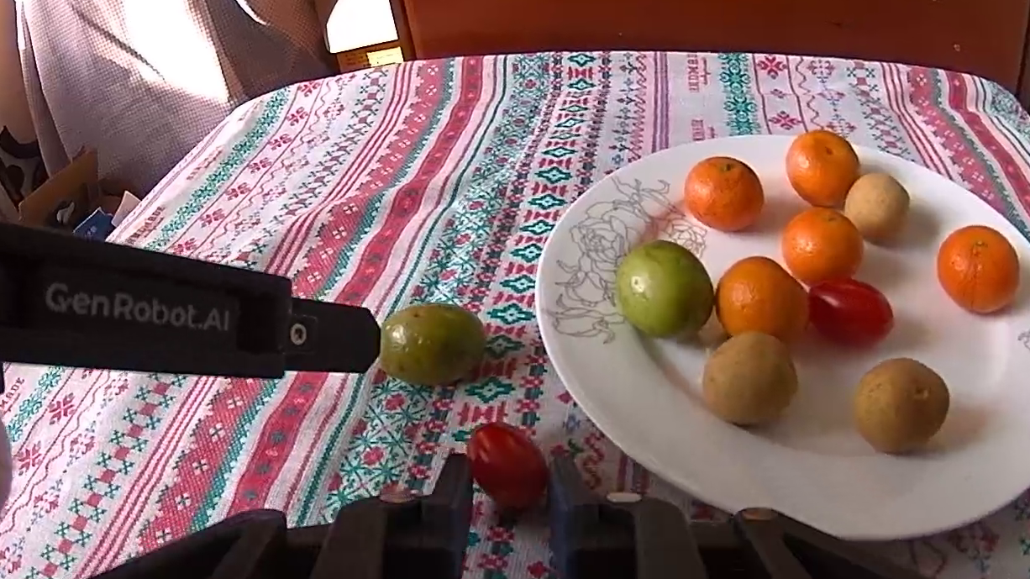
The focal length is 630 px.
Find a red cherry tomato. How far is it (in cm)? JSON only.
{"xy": [849, 309], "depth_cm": 17.8}
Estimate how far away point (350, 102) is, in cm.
39.1
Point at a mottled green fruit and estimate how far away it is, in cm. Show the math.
Position in the image: (429, 344)
Endpoints: (432, 303), (432, 385)
Span in pixels = 385 − 303 = 82 px
Actual span ≈ 2.6 cm
Distance from the camera = focal length × actual span / span in pixels = 630 × 2.6 / 82 = 20.0 cm
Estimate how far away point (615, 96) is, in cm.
33.9
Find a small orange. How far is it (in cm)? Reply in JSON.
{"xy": [975, 260], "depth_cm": 17.2}
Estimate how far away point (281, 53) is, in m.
0.554
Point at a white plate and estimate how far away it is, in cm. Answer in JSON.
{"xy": [1008, 366], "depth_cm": 15.9}
